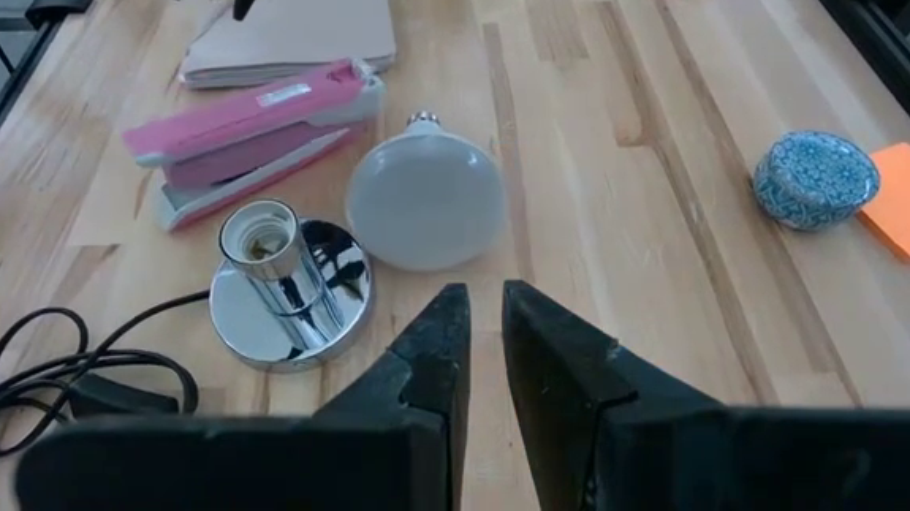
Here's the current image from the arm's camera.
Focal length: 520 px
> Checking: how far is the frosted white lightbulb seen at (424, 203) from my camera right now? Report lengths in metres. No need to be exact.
0.30 metres.
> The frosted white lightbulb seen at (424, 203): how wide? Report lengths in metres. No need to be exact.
0.09 metres.
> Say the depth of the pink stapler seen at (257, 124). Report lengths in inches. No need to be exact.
13 inches.
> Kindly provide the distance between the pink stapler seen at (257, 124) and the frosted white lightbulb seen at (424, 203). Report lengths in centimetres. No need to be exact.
12 centimetres.
